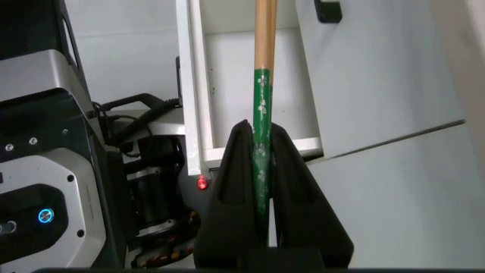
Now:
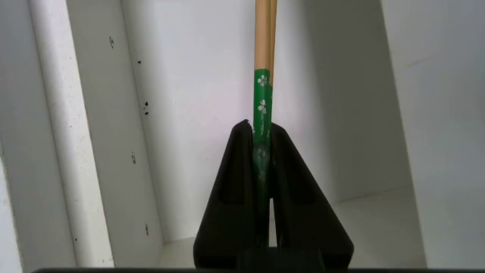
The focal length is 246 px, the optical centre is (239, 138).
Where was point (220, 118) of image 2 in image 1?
[248, 96]
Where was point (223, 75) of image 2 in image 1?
[251, 75]
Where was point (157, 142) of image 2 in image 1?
[215, 107]
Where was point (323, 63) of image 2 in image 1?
[306, 69]
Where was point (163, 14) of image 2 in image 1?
[223, 46]
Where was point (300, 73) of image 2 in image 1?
[292, 74]
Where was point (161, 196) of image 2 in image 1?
[215, 134]
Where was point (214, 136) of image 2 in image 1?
[245, 104]
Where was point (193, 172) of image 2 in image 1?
[233, 123]
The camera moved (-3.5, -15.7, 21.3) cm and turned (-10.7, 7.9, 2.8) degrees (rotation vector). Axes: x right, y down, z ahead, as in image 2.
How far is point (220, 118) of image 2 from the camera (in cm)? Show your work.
Same point in image 1: (248, 96)
Lens distortion: small
With the camera's turn undone = (248, 96) rotated by (10.7, -7.9, -2.8) degrees = (210, 47)
Shift in y = 47 - 118 = -71 px
Pixels from centre = 47 - 138 = -91 px
Depth = (focal length * move down - pixels from centre * move ahead) / shift = (246 * (-15.7) - (-91) * 21.3) / (-71) = (-3862.2 - (-1938.3)) / (-71) = -1923.9 / (-71) = 27.1 cm
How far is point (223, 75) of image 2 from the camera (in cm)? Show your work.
Same point in image 1: (251, 75)
Lens distortion: small
With the camera's turn undone = (251, 75) rotated by (10.7, -7.9, -2.8) degrees = (212, 23)
Shift in y = 23 - 75 = -52 px
Pixels from centre = 23 - 138 = -115 px
Depth = (focal length * move down - pixels from centre * move ahead) / shift = (246 * (-15.7) - (-115) * 21.3) / (-52) = (-3862.2 - (-2449.5)) / (-52) = -1412.7 / (-52) = 27.2 cm
